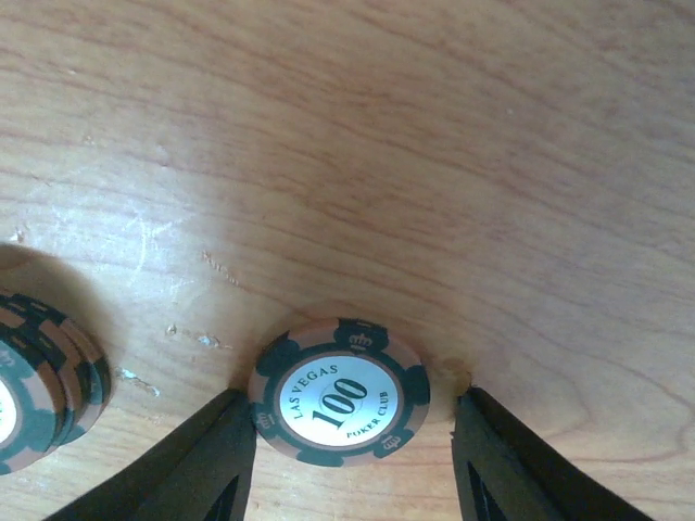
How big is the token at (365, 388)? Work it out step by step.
Actual size ≈ 3.8 cm
Opposite edges: (252, 406), (427, 379)
Size in the image = √((427 − 252)² + (406 − 379)²) = 177 px
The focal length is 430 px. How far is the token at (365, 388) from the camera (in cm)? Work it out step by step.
Depth = focal length × actual size ÷ size in the image = 430 × 3.8 ÷ 177 = 9.2 cm
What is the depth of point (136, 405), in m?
0.095
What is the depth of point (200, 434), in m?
0.068
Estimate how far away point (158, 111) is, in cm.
6.9
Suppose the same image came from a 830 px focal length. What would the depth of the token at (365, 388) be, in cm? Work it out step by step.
Depth = focal length × actual size ÷ size in the image = 830 × 3.8 ÷ 177 = 17.8 cm
